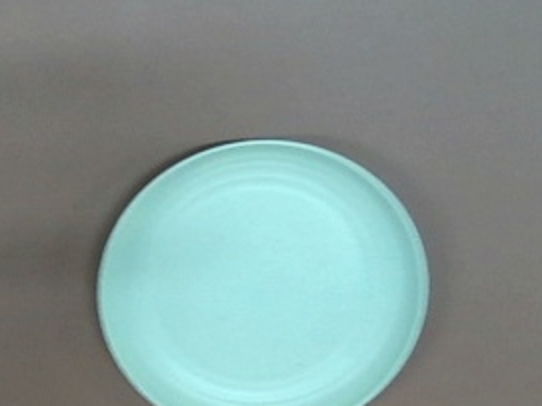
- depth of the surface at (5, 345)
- It's 0.556 m away.
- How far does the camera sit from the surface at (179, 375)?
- Maybe 0.561 m.
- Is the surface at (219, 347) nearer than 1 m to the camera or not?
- yes
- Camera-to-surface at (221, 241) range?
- The surface at (221, 241) sits about 0.540 m away.
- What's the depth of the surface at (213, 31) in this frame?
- Approximately 0.505 m.
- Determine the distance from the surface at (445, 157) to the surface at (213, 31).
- Somewhere around 0.173 m.
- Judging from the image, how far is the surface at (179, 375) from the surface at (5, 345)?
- approx 0.134 m
